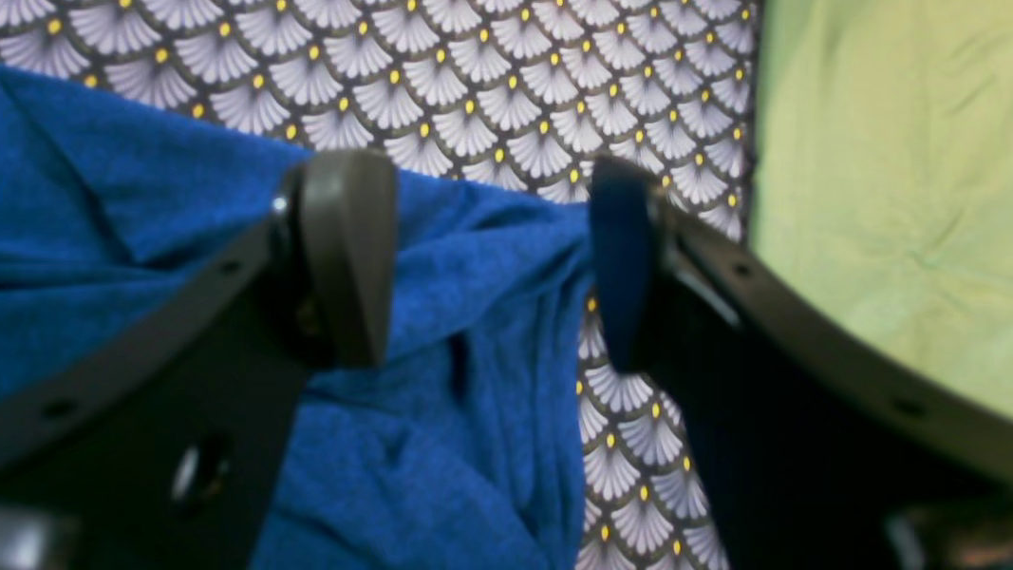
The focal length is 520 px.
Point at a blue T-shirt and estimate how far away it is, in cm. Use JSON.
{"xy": [23, 199], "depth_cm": 18.2}
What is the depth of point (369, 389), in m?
0.210
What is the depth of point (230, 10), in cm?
22.9
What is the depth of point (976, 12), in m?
0.385
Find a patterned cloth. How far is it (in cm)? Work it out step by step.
Pixel: (450, 9)
Opposite edges: (6, 62), (753, 62)
Size in pixels = 753 − 6 = 747 px
Physical size ≈ 36.6 cm
Depth = focal length × physical size / size in pixels = 520 × 36.6 / 747 = 25.5 cm
